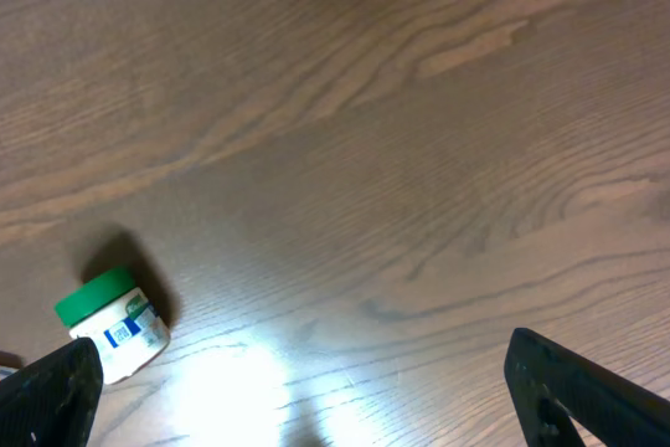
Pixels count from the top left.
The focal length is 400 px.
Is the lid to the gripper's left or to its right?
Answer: Left
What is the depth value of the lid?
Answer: 13.4 inches
